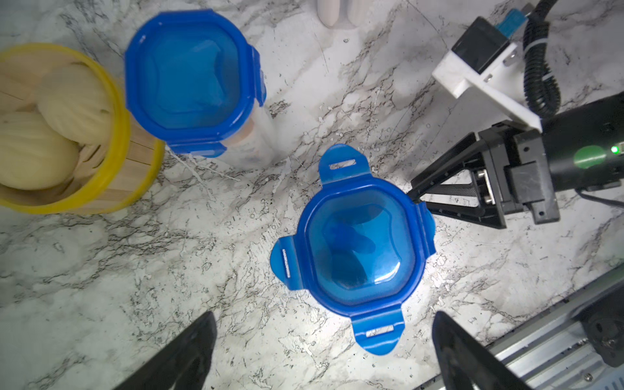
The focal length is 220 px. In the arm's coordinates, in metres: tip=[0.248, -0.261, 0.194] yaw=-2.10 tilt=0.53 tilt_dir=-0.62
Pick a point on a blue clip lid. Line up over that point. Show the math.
Blue clip lid: pixel (359, 247)
Going straight down, the gripper lands at: (316, 291)
Gap right in the image ≈ 0.026 m
Gap up in the image ≈ 0.025 m
Image right, in the arm's axes = (cos(yaw), sin(yaw)) = (cos(-2.10), sin(-2.10)) = (-0.505, -0.863)
Image up, in the arm's axes = (-sin(yaw), cos(yaw)) = (0.863, -0.505)
Move = gap right × image right + gap up × image up = 0.026 × (-0.505, -0.863) + 0.025 × (0.863, -0.505) = (0.008, -0.035) m
Target = tip + move = (0.248, -0.261) + (0.008, -0.035) = (0.256, -0.296) m
Length of the move = √(0.008² + (-0.035)²) = 0.036 m
Lined up before moving (within 0.02 m)? 0.036 ≥ 0.02, so no
